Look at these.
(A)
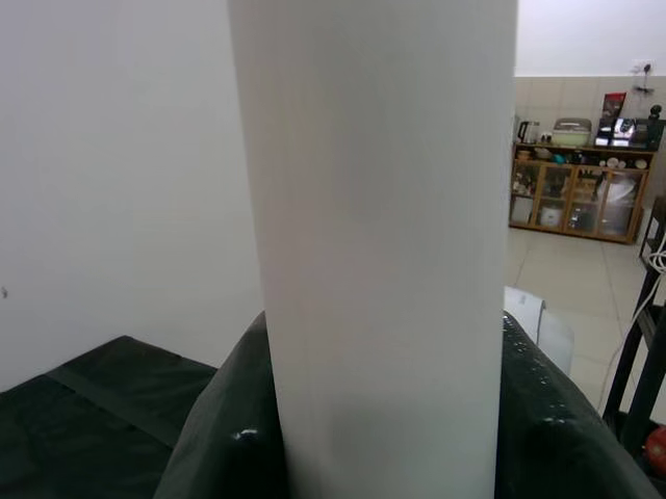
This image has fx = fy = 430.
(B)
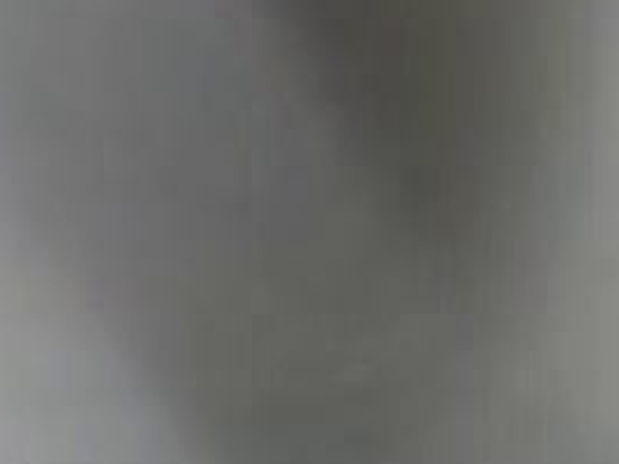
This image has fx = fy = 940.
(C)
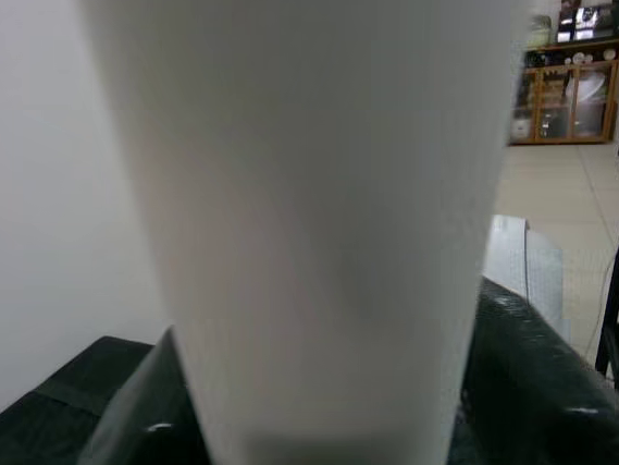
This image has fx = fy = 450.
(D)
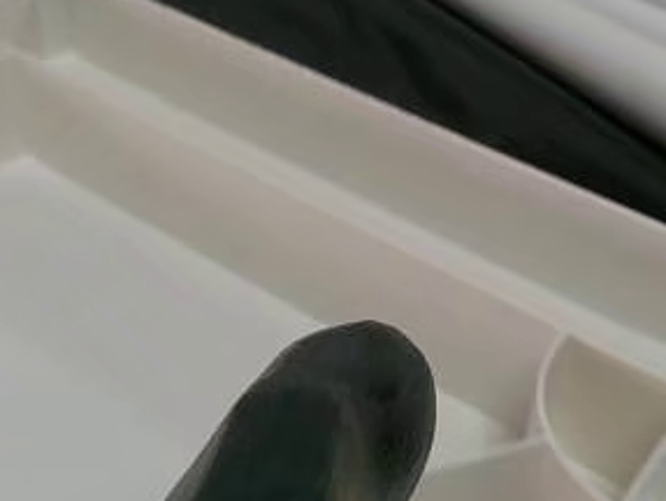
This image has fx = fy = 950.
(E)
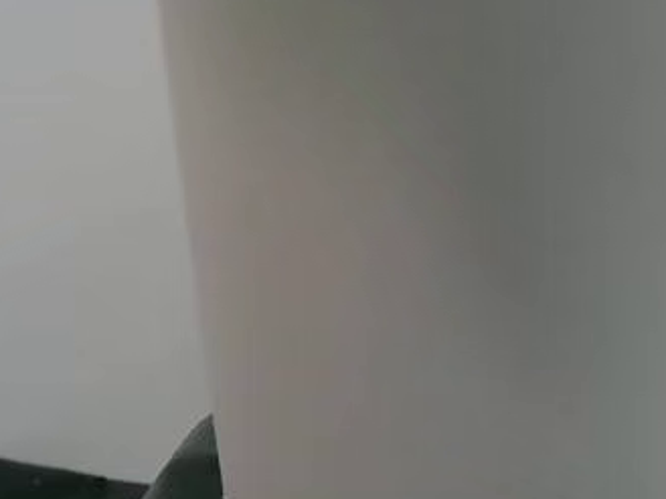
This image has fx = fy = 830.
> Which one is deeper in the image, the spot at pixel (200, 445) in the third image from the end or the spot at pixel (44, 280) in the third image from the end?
As for the spot at pixel (44, 280) in the third image from the end and the spot at pixel (200, 445) in the third image from the end, the farther away is the spot at pixel (44, 280) in the third image from the end.
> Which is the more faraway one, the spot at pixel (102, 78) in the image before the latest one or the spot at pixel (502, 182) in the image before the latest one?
Seen from the camera, of the spot at pixel (102, 78) in the image before the latest one and the spot at pixel (502, 182) in the image before the latest one the further one is the spot at pixel (102, 78) in the image before the latest one.
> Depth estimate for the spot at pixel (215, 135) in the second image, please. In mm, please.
The spot at pixel (215, 135) in the second image has a depth from the camera of 51 millimeters.
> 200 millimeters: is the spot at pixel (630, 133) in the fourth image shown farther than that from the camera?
yes
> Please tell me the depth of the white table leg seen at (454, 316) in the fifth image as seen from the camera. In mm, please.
Relative to the camera, the white table leg seen at (454, 316) in the fifth image sits at a depth of 53 millimeters.
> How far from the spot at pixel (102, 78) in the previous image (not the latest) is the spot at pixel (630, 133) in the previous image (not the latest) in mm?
Straight-line distance, the spot at pixel (630, 133) in the previous image (not the latest) to the spot at pixel (102, 78) in the previous image (not the latest): 187 millimeters.
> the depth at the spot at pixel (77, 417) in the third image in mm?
As far as I can tell, the spot at pixel (77, 417) in the third image is 462 millimeters from the camera.
